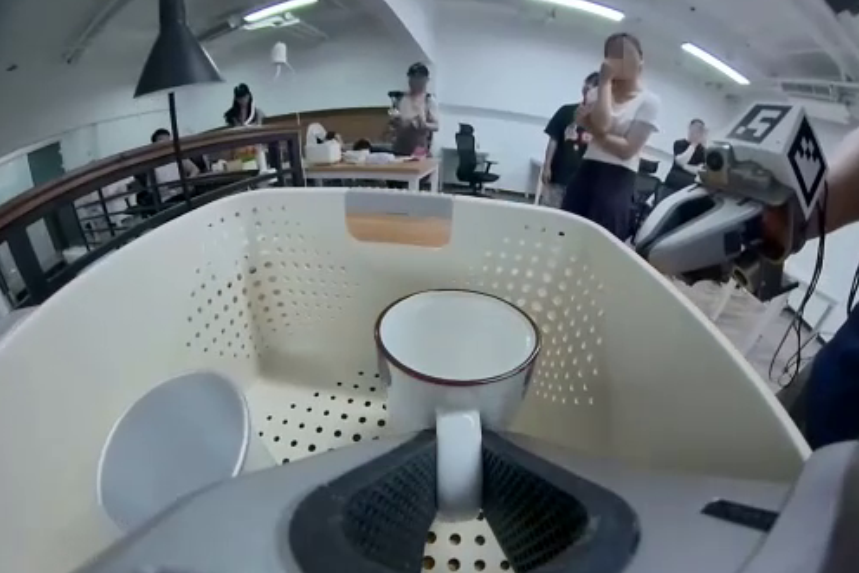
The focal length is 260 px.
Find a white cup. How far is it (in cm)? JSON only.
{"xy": [458, 347], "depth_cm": 11.0}
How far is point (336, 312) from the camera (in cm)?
18.6
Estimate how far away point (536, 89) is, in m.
3.409
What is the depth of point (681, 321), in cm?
7.7
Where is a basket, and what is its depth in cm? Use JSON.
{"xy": [690, 364], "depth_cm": 6.9}
